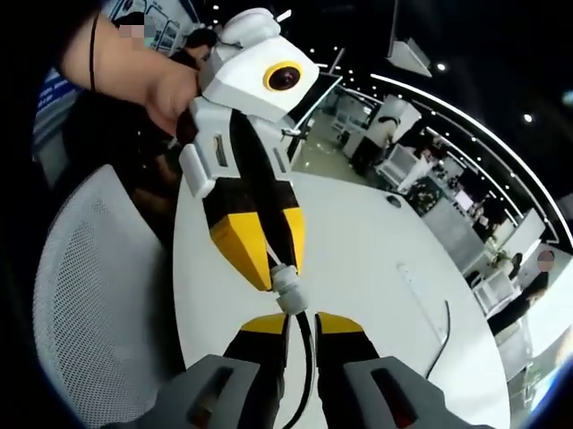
Q: Which is closest to the camera between the point at x=450, y=262 and the point at x=219, y=308?
A: The point at x=219, y=308 is closer to the camera.
Q: Find the depth of the point at x=385, y=280. Report lengths in mm. A rough figure will do.
A: Close to 447 mm.
Q: camera to the point at x=420, y=255 distance pls
Report lengths in mm. A rough figure will do.
A: Roughly 637 mm from the viewpoint.
Q: How far is the point at x=285, y=169 from me, looking through this camera, in mm? A rough figure will do.
A: Somewhere near 147 mm.
Q: Give me the depth of the point at x=240, y=67. Report lengths in mm. A rough figure will do.
A: Somewhere near 84 mm.
Q: i need the depth for the point at x=356, y=249
Report lengths in mm. A rough figure will do.
A: The depth is 492 mm.
Q: Distance between the point at x=420, y=255 and the point at x=356, y=249 please
Report lengths in mm. A rough figure will do.
A: Straight line: 373 mm.
